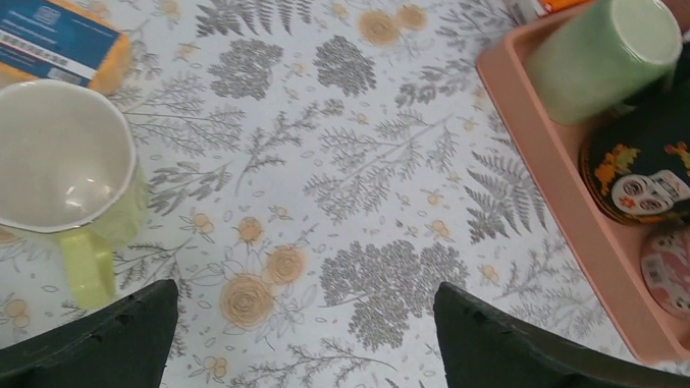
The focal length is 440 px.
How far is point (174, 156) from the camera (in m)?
0.347
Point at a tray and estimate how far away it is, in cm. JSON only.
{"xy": [661, 337], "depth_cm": 37.0}
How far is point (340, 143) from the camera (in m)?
0.383
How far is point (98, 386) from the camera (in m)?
0.094
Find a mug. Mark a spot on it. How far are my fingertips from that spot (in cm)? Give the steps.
Where the fingertips would meet: pixel (302, 291), depth ≈ 14.9 cm
Mug: pixel (53, 182), depth ≈ 30.5 cm
Forward = object depth - fingertip depth = 30.5 - 14.9 = 15.6 cm
Right of the fingertips ≈ -17.7 cm
Down from the fingertips ≈ -5.6 cm
Straight-line distance = sqrt(forward^2 + right^2 + down^2) = sqrt(15.6^2 + (-17.7)^2 + (-5.6)^2) = 24.2 cm
